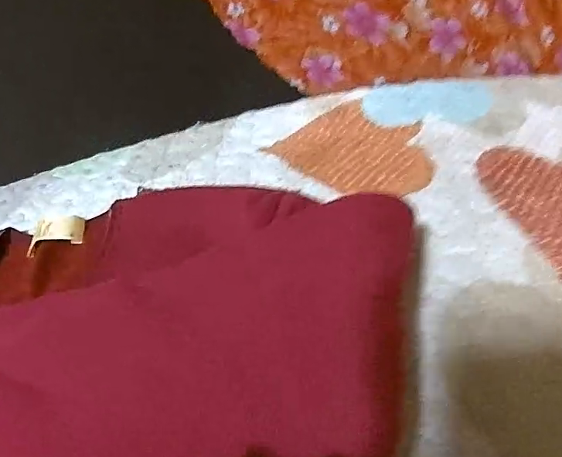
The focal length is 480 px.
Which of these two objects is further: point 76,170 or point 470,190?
point 76,170

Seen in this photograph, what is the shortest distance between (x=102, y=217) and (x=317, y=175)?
0.13 m

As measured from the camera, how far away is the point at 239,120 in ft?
1.19

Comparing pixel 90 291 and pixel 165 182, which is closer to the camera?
pixel 90 291

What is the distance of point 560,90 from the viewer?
0.30m

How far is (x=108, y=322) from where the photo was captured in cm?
19.3

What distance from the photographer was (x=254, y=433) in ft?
0.47

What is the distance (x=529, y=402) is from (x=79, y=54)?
0.38m

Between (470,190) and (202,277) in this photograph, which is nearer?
(202,277)

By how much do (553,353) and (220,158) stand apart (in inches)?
9.09

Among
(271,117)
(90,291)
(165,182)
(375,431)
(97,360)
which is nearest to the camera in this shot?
(375,431)

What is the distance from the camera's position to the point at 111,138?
0.39m

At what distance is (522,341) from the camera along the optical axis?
171 millimetres

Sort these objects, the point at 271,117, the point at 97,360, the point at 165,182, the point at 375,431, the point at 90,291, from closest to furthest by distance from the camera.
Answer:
the point at 375,431 → the point at 97,360 → the point at 90,291 → the point at 165,182 → the point at 271,117

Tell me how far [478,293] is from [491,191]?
2.73 inches

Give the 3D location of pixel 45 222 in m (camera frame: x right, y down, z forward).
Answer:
(-0.148, -0.010, 0.280)

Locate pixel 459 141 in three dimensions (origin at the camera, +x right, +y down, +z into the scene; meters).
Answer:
(0.106, -0.057, 0.273)

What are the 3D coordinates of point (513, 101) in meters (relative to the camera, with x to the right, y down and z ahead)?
(0.158, -0.096, 0.295)

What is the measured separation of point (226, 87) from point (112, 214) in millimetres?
149

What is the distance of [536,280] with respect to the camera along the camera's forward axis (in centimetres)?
18.9

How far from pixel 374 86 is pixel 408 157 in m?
0.10

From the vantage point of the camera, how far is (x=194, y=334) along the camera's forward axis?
17.3cm

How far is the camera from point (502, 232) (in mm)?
213
